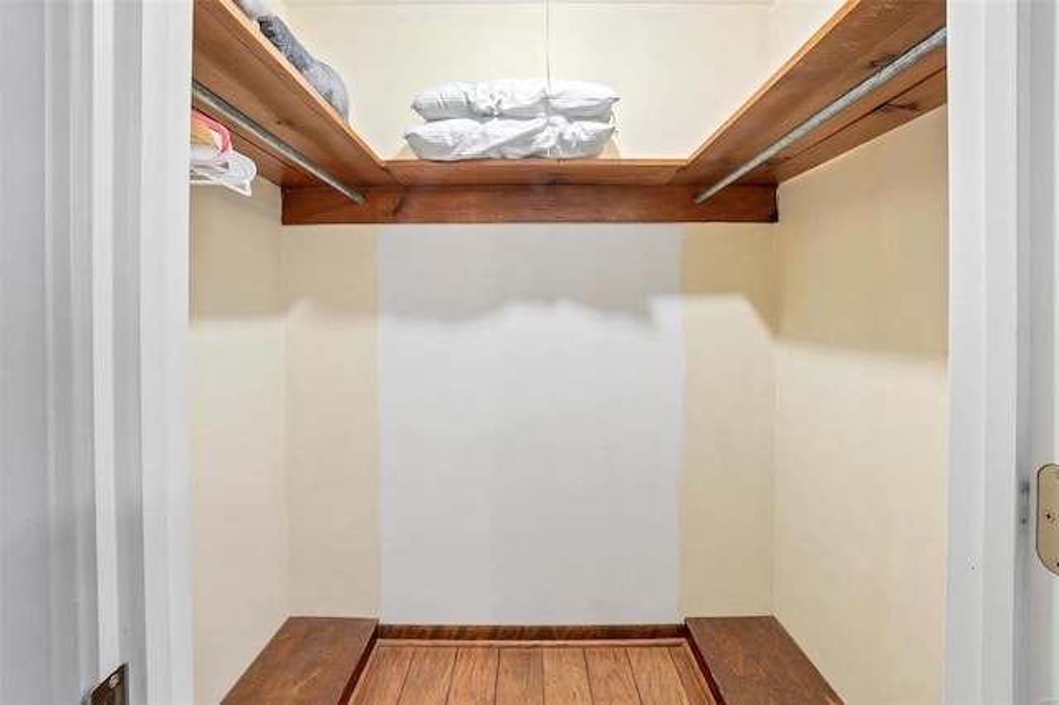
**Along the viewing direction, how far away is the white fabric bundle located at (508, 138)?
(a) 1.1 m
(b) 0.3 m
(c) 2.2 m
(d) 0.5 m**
c

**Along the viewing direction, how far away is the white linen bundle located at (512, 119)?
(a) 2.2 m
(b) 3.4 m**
a

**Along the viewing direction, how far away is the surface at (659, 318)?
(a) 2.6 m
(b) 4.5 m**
a

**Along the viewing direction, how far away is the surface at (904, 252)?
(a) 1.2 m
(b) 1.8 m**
b

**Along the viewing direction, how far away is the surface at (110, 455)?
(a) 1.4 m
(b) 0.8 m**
b

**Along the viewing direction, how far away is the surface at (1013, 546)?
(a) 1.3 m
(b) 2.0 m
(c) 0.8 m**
c

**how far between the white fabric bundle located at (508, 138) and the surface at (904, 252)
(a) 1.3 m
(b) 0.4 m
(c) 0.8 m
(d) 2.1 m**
a

